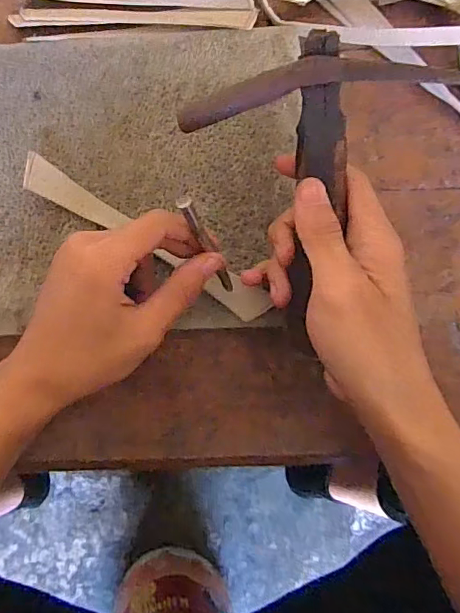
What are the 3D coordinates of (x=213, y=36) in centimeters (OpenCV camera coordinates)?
(-1.0, -20.7, 32.8)

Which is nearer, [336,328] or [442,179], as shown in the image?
[336,328]

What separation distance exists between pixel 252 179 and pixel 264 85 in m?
0.08

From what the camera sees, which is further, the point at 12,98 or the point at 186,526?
the point at 186,526

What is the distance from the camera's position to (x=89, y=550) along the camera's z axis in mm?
696

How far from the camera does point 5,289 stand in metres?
0.29

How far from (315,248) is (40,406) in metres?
0.16

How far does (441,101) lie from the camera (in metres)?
0.37

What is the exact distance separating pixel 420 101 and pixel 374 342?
0.23 meters

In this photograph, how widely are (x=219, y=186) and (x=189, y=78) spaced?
0.284ft

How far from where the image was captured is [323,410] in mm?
343

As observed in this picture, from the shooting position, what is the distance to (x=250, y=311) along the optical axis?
0.32 meters

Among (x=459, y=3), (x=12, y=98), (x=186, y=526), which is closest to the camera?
(x=12, y=98)

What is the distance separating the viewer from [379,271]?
0.25m

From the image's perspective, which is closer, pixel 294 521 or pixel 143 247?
pixel 143 247

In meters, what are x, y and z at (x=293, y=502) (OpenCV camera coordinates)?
(0.073, 0.244, 0.748)

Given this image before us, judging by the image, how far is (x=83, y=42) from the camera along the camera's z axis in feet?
1.01

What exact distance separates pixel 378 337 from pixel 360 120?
0.639 ft

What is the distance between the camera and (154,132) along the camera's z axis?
0.32 m

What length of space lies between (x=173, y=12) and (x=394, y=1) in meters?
0.18

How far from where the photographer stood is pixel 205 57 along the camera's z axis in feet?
1.07

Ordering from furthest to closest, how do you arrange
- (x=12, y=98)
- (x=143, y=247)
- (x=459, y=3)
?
(x=459, y=3), (x=12, y=98), (x=143, y=247)

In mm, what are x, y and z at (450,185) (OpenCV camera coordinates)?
(156, -94, 370)
